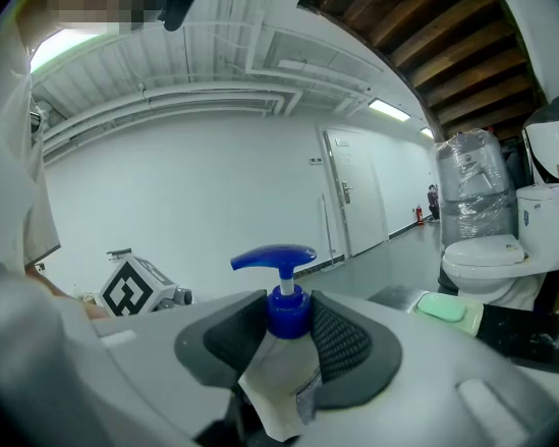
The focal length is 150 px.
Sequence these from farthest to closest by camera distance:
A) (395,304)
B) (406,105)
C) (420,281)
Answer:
(406,105) > (420,281) > (395,304)

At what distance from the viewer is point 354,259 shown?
6.639ft

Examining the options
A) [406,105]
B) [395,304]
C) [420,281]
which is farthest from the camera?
[406,105]

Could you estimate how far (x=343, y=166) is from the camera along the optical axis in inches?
83.62

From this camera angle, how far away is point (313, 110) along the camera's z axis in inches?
81.34

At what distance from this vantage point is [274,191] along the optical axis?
72.06 inches

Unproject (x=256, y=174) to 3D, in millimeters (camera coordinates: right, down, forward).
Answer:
(-283, -578, 1776)

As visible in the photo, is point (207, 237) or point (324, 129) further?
point (324, 129)

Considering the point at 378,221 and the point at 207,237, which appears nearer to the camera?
the point at 207,237

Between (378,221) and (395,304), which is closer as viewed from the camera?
(395,304)

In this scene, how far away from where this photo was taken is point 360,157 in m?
2.259

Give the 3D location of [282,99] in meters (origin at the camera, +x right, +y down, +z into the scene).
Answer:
(0.012, -1.545, 1.596)

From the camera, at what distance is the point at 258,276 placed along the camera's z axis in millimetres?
1734

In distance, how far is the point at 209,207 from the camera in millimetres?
1618

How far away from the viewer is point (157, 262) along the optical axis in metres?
1.433

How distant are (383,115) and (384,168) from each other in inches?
52.76

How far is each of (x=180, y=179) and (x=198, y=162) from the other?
274 mm

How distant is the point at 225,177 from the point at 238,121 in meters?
0.790

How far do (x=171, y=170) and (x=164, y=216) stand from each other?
514mm

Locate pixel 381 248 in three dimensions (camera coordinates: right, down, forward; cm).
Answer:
(157.0, 41.2, 209.0)

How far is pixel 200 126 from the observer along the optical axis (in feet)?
5.258

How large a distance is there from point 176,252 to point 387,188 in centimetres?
337.5

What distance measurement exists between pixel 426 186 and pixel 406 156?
3.537 feet
